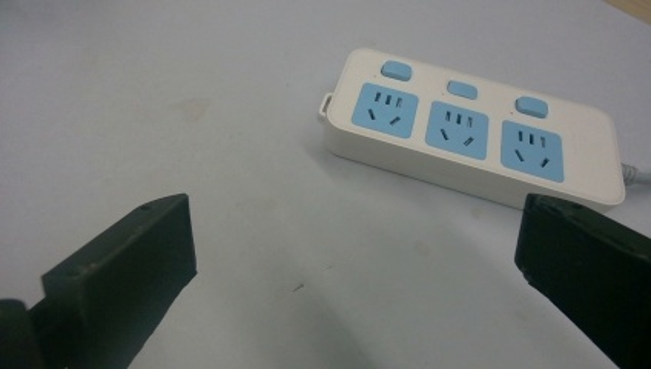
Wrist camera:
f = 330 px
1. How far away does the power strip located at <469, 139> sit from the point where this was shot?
Approximately 187 mm
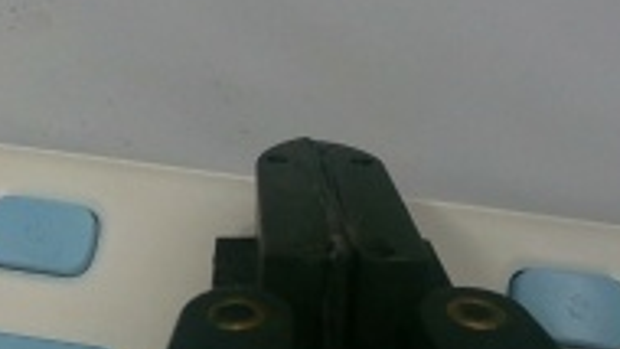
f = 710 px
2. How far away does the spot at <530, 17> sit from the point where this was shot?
Approximately 173 mm
